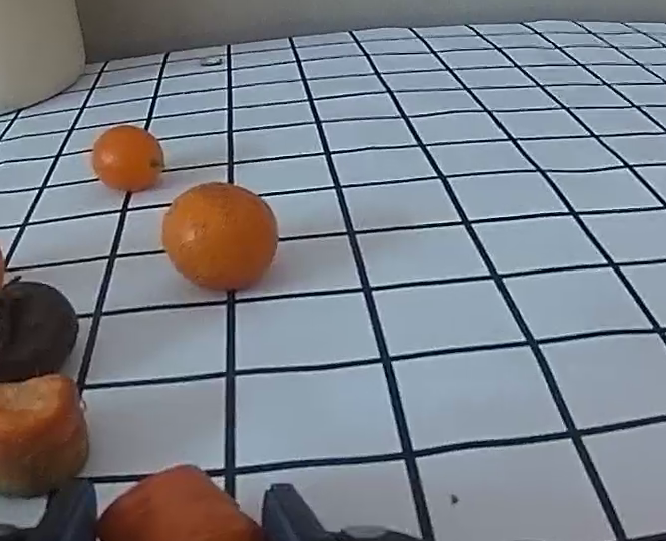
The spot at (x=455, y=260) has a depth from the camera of twenty-seven centimetres.
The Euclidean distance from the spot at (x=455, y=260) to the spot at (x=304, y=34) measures thirty-six centimetres.
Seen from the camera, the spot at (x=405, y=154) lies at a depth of thirty-six centimetres.
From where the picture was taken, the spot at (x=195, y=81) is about forty-seven centimetres away.
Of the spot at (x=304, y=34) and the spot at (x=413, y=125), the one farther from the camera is the spot at (x=304, y=34).
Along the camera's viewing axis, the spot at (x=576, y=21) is fifty-seven centimetres out.
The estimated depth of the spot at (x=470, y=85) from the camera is forty-four centimetres.
